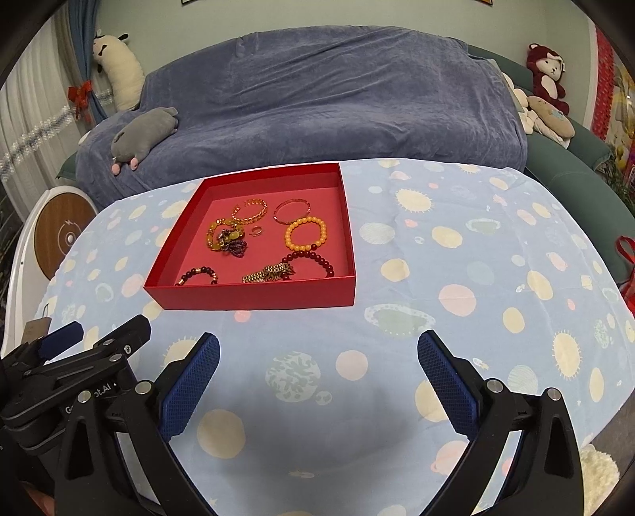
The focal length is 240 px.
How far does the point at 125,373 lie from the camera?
0.250 feet

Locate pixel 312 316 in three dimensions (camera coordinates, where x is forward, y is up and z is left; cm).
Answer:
(25.1, -5.1, 0.7)

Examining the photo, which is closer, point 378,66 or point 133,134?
point 133,134

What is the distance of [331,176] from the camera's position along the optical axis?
1.282 ft

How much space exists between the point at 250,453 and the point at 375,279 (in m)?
0.223

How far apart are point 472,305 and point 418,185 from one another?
25.3 cm

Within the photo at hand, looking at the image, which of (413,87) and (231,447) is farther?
(413,87)

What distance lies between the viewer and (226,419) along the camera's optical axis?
18.3 cm

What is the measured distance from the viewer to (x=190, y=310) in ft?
0.871

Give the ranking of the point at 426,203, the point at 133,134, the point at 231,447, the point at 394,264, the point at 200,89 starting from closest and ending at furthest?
the point at 231,447, the point at 394,264, the point at 426,203, the point at 133,134, the point at 200,89

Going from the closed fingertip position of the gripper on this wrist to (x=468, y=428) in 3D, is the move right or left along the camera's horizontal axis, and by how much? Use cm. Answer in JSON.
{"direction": "right", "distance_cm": 4.6}

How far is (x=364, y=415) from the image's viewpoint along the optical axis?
0.593 feet

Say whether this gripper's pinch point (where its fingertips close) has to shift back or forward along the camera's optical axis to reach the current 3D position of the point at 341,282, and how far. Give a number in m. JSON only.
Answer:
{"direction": "forward", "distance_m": 0.092}

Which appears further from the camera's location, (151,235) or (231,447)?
(151,235)

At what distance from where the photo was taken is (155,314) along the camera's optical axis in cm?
26.5

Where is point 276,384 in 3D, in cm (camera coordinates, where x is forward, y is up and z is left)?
(20.6, -10.7, 3.9)

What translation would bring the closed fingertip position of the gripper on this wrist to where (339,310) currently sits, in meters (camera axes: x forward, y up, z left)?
(0.124, -0.008, -0.020)

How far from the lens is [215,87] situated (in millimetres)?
1015

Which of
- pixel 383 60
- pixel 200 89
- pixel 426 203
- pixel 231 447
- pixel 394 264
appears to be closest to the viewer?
pixel 231 447

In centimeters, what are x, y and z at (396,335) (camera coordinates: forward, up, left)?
(22.8, -6.7, -7.6)

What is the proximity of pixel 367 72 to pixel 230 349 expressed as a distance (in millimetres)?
1299

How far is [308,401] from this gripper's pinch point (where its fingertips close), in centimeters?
10.4

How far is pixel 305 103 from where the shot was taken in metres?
0.975

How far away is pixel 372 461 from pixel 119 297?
0.393m

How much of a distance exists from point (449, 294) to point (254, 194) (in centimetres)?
34.8

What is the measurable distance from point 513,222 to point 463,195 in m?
0.107

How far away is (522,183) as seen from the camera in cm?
41.2
